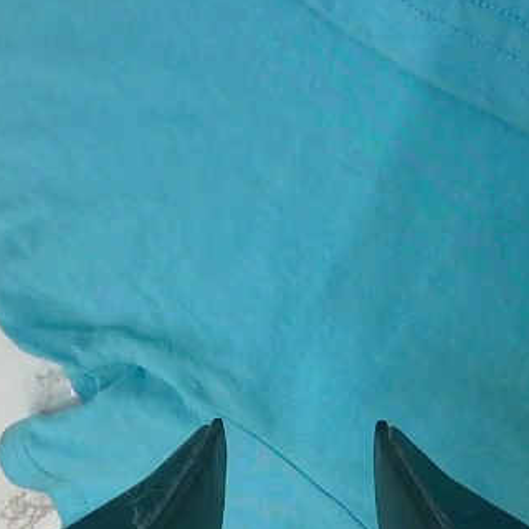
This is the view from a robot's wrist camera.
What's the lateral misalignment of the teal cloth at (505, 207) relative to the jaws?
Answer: Around 1.9 inches to the right.
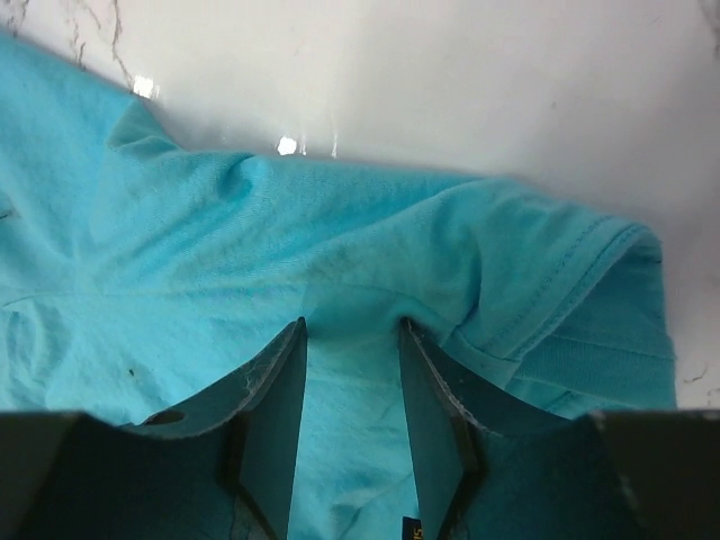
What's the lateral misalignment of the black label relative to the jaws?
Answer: Around 0.9 inches to the right.
